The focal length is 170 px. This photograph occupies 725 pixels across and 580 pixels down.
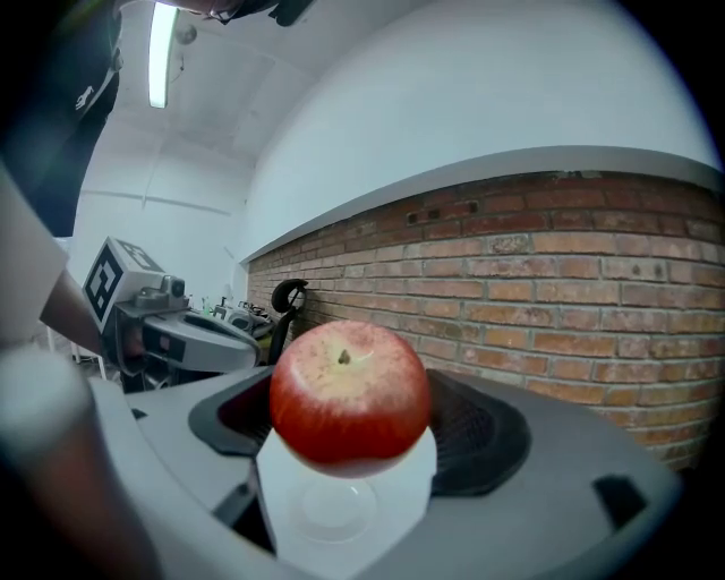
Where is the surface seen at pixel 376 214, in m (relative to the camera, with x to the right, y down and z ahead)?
(0.073, -0.295, 0.648)

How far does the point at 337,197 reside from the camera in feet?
1.957

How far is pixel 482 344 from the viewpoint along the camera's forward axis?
0.380 metres

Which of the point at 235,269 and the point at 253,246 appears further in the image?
the point at 235,269

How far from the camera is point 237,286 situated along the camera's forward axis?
1955 millimetres

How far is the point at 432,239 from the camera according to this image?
1.626 feet

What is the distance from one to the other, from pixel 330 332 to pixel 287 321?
632 mm

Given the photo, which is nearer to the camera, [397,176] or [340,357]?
[340,357]

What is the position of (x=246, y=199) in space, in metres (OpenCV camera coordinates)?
(-1.592, -1.261, 2.017)

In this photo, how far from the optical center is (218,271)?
1.804 metres

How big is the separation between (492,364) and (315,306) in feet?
2.631

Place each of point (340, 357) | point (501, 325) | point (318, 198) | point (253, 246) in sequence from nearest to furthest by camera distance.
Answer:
point (340, 357)
point (501, 325)
point (318, 198)
point (253, 246)

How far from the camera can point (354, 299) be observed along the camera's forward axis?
710 millimetres

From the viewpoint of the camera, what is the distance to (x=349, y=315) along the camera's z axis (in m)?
0.721

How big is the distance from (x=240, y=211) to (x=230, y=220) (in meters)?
0.200

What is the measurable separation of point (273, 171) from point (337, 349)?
69.06 inches

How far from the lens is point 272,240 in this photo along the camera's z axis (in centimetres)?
104.7

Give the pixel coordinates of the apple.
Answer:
(349, 392)
